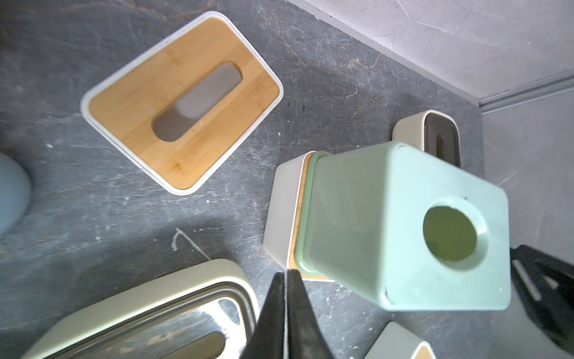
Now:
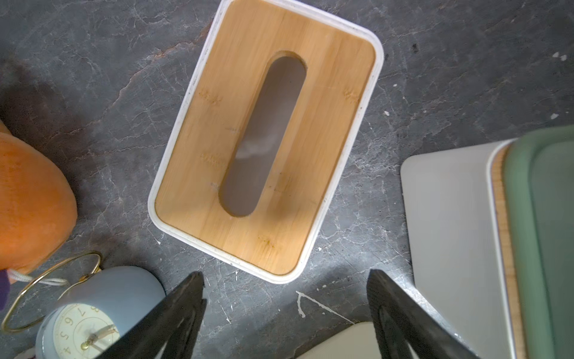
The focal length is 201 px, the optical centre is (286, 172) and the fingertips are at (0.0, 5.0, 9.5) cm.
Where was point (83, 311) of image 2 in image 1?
out of view
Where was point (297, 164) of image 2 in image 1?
[217, 126]
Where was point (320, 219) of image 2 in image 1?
[219, 164]
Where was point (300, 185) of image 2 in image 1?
[214, 139]
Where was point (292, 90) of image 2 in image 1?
[229, 84]
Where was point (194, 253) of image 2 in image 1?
[89, 169]
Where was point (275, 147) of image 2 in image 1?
[206, 110]
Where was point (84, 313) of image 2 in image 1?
out of view
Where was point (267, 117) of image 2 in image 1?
[208, 91]
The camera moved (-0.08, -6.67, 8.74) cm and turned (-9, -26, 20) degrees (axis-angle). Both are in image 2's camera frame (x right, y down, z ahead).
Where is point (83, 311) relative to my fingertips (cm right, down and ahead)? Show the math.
In image 1: out of view, so can't triangulate
Depth ≈ 15.9 cm
Right of the camera ≈ -16.0 cm
Down from the camera ≈ 10.4 cm
From the fingertips = (right, down, depth) − fingertips = (-16.0, 10.4, 15.9) − (0.0, 5.0, 9.5) = (-16.0, 5.4, 6.4) cm
Would the fingertips close on that exact spot? no
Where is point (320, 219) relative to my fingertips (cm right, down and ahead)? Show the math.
In image 1: (219, 164)
Lens distortion: small
Without the rotation = (219, 164) rotated by (9, 26, -20) degrees = (307, 140)
Disparity in y = 140 − 219 = -79 px
Pixels from centre = 140 − 172 = -32 px
Depth = (focal length × move down − pixels from centre × move ahead) / disparity = (201 × (-6.67) − (-32) × 8.74) / (-79) = (-1340.67 − (-279.68)) / (-79) = -1060.99 / (-79) = 13.4 cm
Right of the camera = (x − centre x) × depth / focal length = (320 − 286) × 13.4 / 201 = 2.3 cm
Down from the camera = (y − centre y) × depth / focal length = (219 − 172) × 13.4 / 201 = 3.1 cm
From the fingertips = (right, down, depth) − fingertips = (2.3, 3.1, 13.4) − (0.0, 5.0, 9.5) = (2.3, -1.9, 3.9) cm
Would the fingertips close on that exact spot? no
